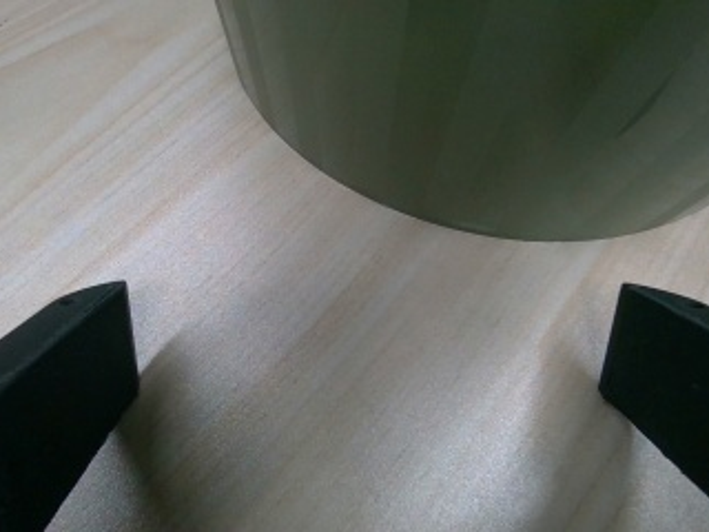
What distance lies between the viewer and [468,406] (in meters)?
0.098

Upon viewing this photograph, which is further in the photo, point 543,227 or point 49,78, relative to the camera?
point 49,78

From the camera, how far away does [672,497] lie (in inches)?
3.64

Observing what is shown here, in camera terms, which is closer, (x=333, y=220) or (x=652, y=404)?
(x=652, y=404)

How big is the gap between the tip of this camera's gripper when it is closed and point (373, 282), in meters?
0.007

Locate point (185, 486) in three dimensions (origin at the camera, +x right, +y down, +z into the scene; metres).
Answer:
(-0.032, 0.041, 0.088)

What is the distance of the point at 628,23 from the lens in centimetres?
6.3

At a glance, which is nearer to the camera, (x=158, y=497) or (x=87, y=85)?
(x=158, y=497)

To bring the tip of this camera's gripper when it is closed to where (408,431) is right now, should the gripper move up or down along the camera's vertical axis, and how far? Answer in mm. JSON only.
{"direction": "down", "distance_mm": 25}

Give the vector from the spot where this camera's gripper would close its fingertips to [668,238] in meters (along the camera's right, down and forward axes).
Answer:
(0.072, -0.014, 0.004)

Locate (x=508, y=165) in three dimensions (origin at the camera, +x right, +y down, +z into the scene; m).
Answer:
(0.029, -0.019, 0.092)

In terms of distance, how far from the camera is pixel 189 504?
8.6cm

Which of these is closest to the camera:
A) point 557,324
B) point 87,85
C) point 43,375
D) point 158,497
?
point 43,375

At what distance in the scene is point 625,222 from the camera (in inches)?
4.35

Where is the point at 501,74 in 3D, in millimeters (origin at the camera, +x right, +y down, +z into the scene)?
(22, -29, 74)

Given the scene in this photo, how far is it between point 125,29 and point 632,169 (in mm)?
142

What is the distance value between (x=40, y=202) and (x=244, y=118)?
5.5cm

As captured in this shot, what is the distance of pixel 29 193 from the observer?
114 mm

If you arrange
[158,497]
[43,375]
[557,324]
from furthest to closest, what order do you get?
[557,324]
[158,497]
[43,375]

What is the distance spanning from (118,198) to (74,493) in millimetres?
66

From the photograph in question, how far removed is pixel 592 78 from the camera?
0.071 metres

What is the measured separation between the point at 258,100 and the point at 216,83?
1.9 centimetres

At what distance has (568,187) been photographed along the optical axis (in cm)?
9.5

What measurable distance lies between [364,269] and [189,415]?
0.048 m

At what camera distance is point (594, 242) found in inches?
4.59

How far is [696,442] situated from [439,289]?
0.171ft

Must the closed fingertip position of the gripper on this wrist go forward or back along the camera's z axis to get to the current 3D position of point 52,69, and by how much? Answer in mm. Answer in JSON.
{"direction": "forward", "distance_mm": 19}
